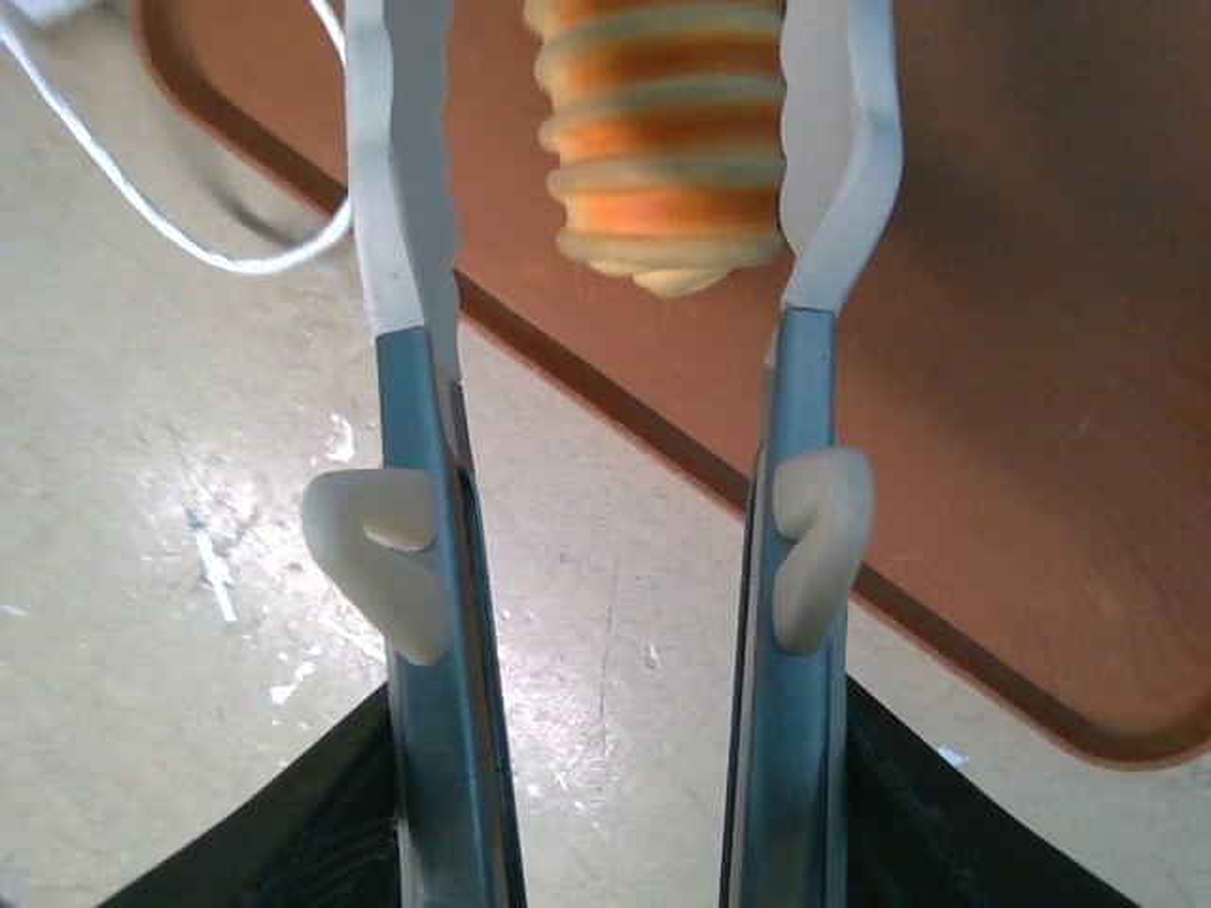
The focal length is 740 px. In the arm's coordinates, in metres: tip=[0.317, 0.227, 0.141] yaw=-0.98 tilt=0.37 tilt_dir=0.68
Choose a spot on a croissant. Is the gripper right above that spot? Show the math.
Croissant: at (659, 133)
Spot straight below the gripper: (633, 504)
Error right in the picture ≈ 0.007 m
Error up in the picture ≈ 0.097 m
Picture right, in the arm's axes = (cos(yaw), sin(yaw)) = (cos(-0.98), sin(-0.98)) = (0.557, -0.830)
Picture up, in the arm's axes = (-sin(yaw), cos(yaw)) = (0.830, 0.557)
Move = error right × picture right + error up × picture up = 0.007 × (0.557, -0.830) + 0.097 × (0.830, 0.557) = (0.084, 0.048) m
Goal = tip + move = (0.317, 0.227) + (0.084, 0.048) = (0.401, 0.275) m
Length of the move = √(0.084² + 0.048²) = 0.097 m
Lined up (within 0.02 m)? 0.097 ≥ 0.02, so no
